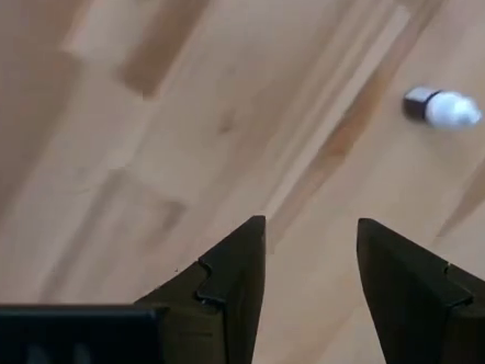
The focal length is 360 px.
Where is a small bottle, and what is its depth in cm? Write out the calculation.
Pixel: (442, 109)
Opposite edges: (439, 127), (445, 91)
Size in the image = sqrt((445 - 439)^2 + (127 - 91)^2) = 36 px
True size ≈ 1.7 cm
Depth = focal length * true size / size in the image = 360 * 1.7 / 36 = 17.0 cm
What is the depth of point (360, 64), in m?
0.190
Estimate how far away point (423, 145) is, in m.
0.212
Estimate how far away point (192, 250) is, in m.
0.204
